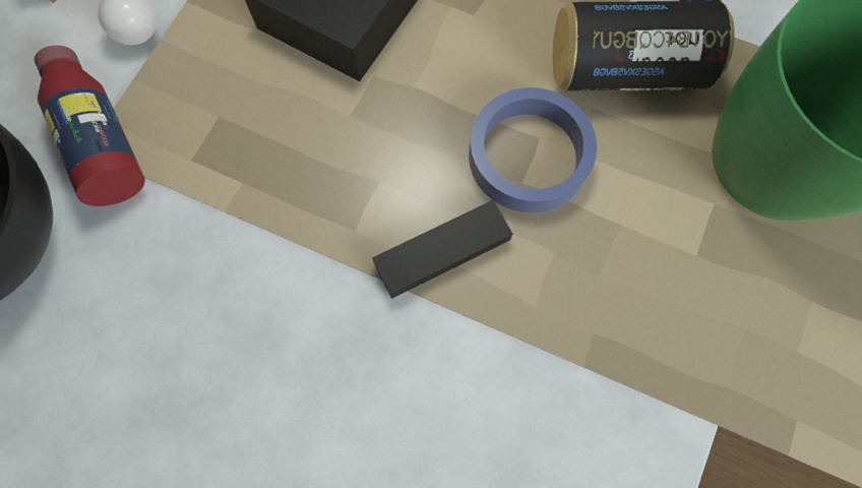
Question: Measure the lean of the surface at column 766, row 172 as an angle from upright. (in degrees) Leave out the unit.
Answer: 6

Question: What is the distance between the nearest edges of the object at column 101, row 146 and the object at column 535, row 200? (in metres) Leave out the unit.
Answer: 0.248

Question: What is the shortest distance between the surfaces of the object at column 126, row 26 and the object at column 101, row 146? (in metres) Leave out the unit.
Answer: 0.028

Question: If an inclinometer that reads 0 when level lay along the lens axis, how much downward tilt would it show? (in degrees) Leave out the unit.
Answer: 73

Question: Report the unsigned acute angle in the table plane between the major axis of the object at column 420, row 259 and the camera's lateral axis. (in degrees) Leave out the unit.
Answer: 27

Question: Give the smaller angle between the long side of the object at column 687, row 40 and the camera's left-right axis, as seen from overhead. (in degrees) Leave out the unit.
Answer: 1

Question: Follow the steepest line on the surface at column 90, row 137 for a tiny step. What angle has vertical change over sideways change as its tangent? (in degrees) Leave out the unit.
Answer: 19

